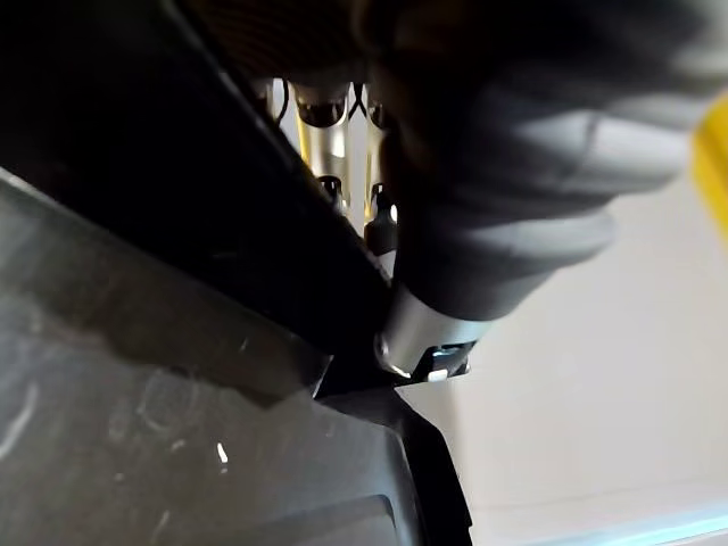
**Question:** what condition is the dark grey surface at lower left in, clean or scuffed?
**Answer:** It's scuffed, with light scratches and marks.

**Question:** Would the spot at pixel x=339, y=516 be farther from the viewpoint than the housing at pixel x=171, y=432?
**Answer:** Yes

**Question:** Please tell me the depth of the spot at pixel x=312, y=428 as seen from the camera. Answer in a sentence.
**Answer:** The camera is 10.9 cm from the spot at pixel x=312, y=428.

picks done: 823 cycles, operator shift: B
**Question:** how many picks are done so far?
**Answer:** 823 cycles

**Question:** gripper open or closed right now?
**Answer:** Can't tell from this view

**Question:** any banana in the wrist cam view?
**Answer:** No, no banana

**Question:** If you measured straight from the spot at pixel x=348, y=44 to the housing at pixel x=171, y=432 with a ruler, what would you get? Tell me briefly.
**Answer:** Estimated: 8.7 cm.

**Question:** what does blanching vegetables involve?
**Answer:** Brief boiling, then an ice bath

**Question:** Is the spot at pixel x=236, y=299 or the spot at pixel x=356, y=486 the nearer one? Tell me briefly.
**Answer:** The spot at pixel x=236, y=299, I think.

